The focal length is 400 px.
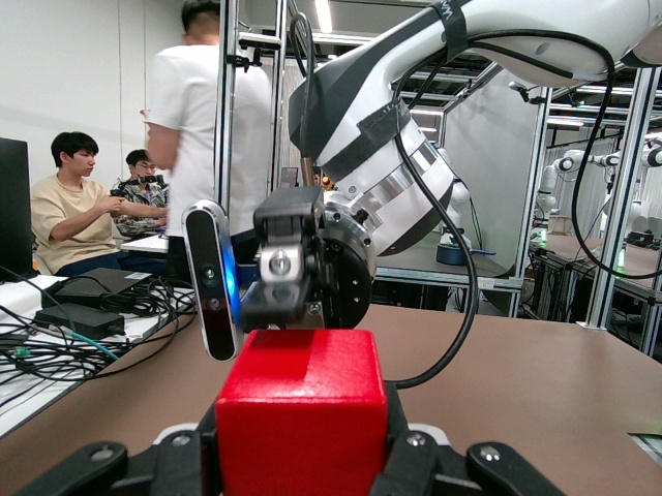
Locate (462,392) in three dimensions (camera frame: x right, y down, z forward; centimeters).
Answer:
(24.9, 27.1, 77.3)

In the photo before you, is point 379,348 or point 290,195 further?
point 379,348

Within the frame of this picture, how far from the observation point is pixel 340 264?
0.255 m

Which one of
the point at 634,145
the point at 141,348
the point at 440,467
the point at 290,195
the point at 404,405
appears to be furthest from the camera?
the point at 634,145

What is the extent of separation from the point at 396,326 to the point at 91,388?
73.1 centimetres

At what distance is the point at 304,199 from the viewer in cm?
17.0

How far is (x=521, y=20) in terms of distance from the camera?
0.323 metres

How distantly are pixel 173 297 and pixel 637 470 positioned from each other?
1.185 m

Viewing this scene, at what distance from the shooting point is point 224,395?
111mm

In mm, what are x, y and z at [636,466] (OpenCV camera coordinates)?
(448, 317, 590)

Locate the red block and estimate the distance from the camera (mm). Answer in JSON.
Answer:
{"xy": [301, 414], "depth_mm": 109}

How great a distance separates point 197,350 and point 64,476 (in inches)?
32.77

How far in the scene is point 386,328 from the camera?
43.25 inches

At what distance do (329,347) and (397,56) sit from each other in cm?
26.1

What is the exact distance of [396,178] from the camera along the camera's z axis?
31.1 centimetres

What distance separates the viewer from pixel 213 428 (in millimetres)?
124

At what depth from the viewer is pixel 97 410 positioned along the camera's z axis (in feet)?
2.056

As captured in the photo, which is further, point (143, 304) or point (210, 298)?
point (143, 304)
